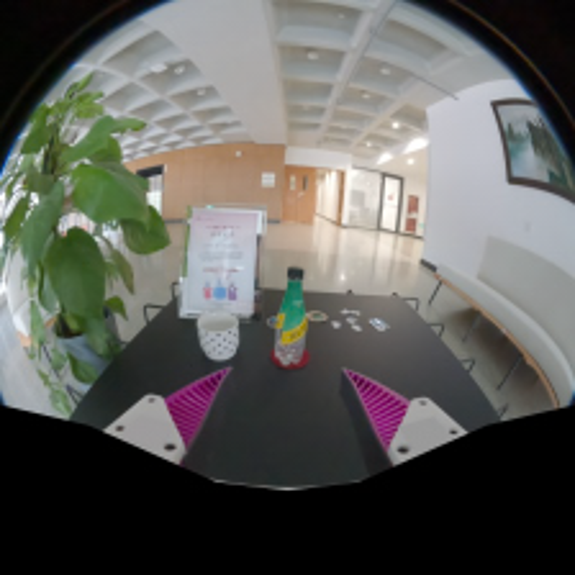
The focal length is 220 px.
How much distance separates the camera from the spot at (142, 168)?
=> Estimated at 572.6 centimetres.
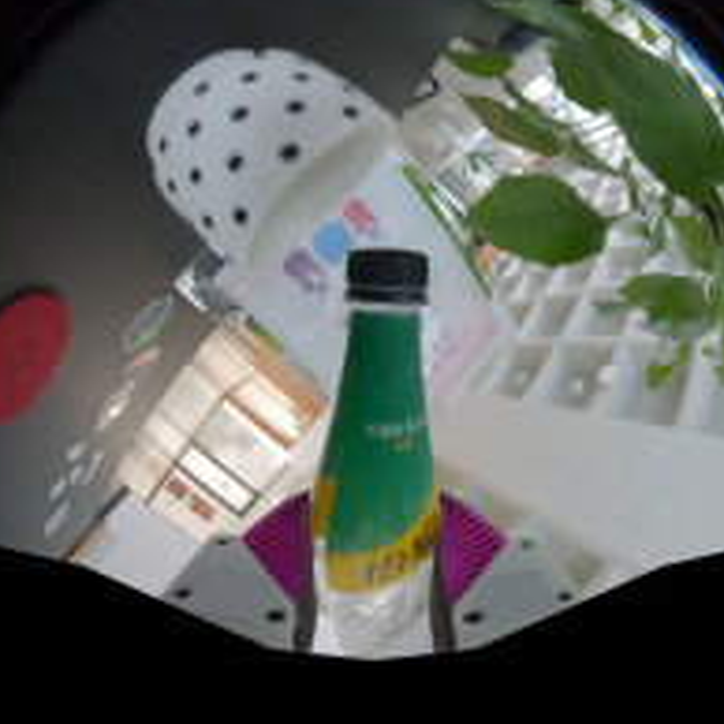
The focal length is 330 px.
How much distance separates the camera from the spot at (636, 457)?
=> Estimated at 183.6 centimetres.
